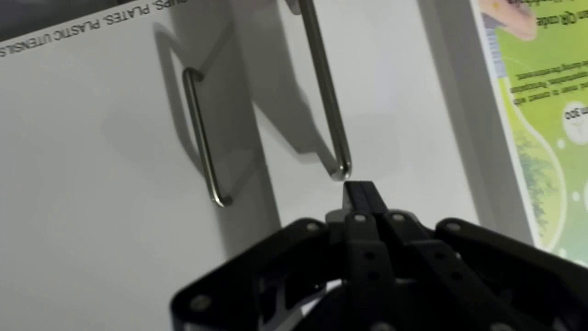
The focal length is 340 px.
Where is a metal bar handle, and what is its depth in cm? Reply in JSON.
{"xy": [193, 76], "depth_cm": 26.4}
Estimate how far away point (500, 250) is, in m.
0.11
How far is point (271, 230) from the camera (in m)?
0.27
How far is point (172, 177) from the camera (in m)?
0.27
